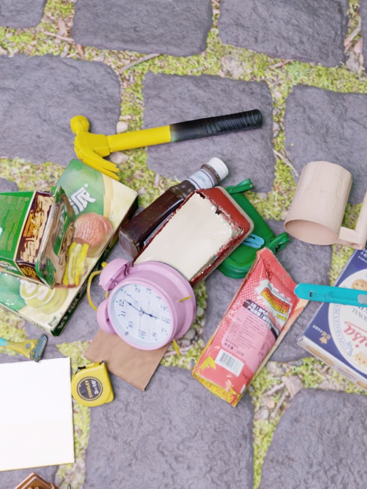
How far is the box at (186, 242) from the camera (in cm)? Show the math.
Opposite edges: (140, 262), (217, 186)
Physical span: about 15.0 cm
Apparent span = sqrt((217 - 140)^2 + (262 - 186)^2) = 108 px
Focal length: about 620 px
Distance from the camera = focal length * physical span / apparent span = 620 * 15.0 / 108 = 86.1 cm
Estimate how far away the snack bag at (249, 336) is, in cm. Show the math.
Opposite edges: (286, 270), (207, 389)
Physical span: about 20.2 cm
Apparent span = sqrt((286 - 207)^2 + (389 - 270)^2) = 143 px
Distance from the camera = focal length * physical span / apparent span = 620 * 20.2 / 143 = 87.6 cm
